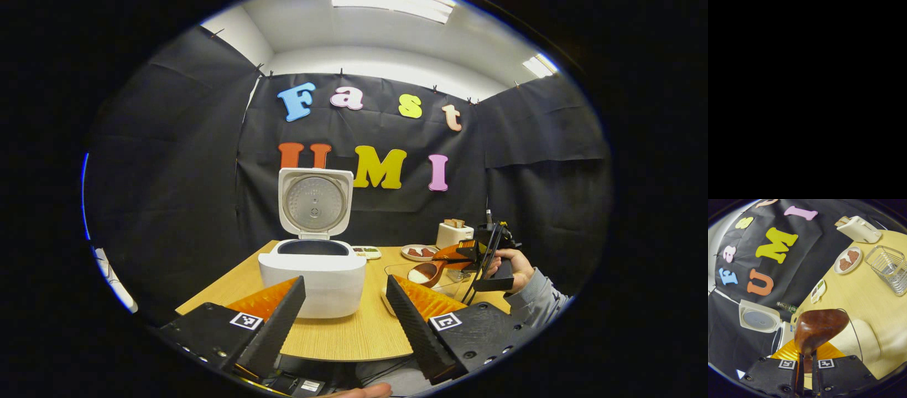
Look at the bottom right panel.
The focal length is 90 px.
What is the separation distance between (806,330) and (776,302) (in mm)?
929

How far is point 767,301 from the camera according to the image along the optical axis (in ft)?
2.98

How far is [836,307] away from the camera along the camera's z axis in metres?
0.37

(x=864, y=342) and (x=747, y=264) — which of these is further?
(x=747, y=264)

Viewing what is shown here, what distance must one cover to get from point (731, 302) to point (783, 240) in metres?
1.00

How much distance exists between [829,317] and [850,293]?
302mm

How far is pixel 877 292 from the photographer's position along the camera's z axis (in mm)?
207

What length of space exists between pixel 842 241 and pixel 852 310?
708 millimetres

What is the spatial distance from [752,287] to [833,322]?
3.211 feet

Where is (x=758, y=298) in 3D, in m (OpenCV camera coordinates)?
(-0.538, -0.004, 0.875)

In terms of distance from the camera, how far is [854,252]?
1.207 feet

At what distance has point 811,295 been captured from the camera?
2.202 feet

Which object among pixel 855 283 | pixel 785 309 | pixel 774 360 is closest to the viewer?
pixel 774 360

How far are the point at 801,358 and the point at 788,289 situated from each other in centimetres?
84.9

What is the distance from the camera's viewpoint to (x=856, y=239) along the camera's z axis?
340 millimetres

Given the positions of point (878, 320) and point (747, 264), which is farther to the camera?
point (747, 264)

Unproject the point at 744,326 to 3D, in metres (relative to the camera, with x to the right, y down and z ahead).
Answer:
(-0.402, 0.203, 0.440)

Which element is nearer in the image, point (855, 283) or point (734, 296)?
point (855, 283)

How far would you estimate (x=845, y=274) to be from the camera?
1.328 ft

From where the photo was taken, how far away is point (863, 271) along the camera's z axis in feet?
0.96

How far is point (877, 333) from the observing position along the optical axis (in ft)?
0.50

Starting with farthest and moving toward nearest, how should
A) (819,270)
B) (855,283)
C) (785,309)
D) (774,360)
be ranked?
(819,270) > (785,309) > (855,283) > (774,360)

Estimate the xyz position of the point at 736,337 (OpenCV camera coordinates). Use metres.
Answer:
(-0.961, 0.597, 0.810)
